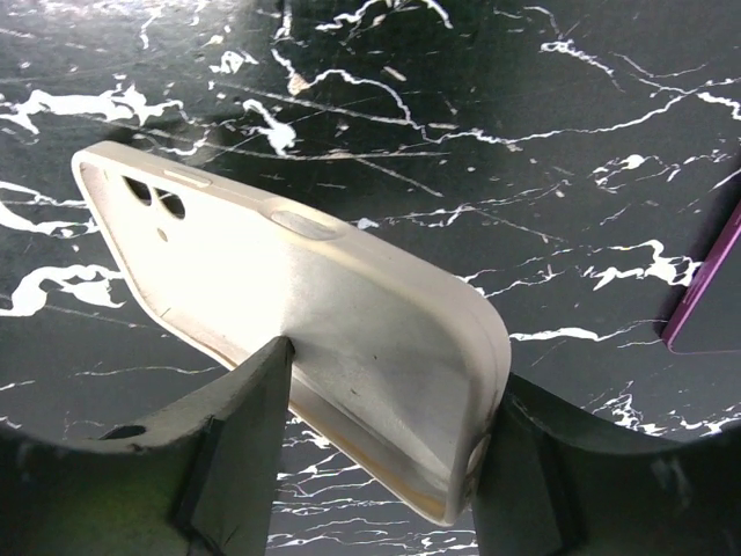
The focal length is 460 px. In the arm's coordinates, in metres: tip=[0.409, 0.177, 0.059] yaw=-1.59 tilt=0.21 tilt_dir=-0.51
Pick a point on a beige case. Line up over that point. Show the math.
Beige case: pixel (229, 263)
Where the gripper would land: (369, 342)
Error right in the image ≈ -0.041 m
Error up in the image ≈ 0.029 m
Image right, in the arm's axes = (cos(yaw), sin(yaw)) = (cos(-1.59), sin(-1.59)) = (-0.019, -1.000)
Image up, in the arm's axes = (-sin(yaw), cos(yaw)) = (1.000, -0.019)
Move = error right * image right + error up * image up = -0.041 * (-0.019, -1.000) + 0.029 * (1.000, -0.019) = (0.030, 0.040) m
New position = tip + move = (0.409, 0.177) + (0.030, 0.040) = (0.439, 0.217) m
Length of the move = sqrt(0.030^2 + 0.040^2) = 0.050 m
Lined up before the move (within 0.02 m)? 0.050 >= 0.02, so no
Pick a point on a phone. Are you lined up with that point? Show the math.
Phone: pixel (703, 327)
Where the gripper would land: (369, 342)
Error right in the image ≈ 0.170 m
Error up in the image ≈ -0.052 m, after correcting for the viewing angle (in raw pixels, the point is above the landing spot)
Image right, in the arm's axes = (cos(yaw), sin(yaw)) = (cos(-1.59), sin(-1.59)) = (-0.019, -1.000)
Image up, in the arm's axes = (-sin(yaw), cos(yaw)) = (1.000, -0.019)
Move = error right * image right + error up * image up = 0.170 * (-0.019, -1.000) + (-0.052) * (1.000, -0.019) = (-0.055, -0.169) m
New position = tip + move = (0.409, 0.177) + (-0.055, -0.169) = (0.354, 0.008) m
Length of the move = sqrt((-0.055)^2 + (-0.169)^2) = 0.178 m
Lined up (within 0.02 m)? 0.178 >= 0.02, so no
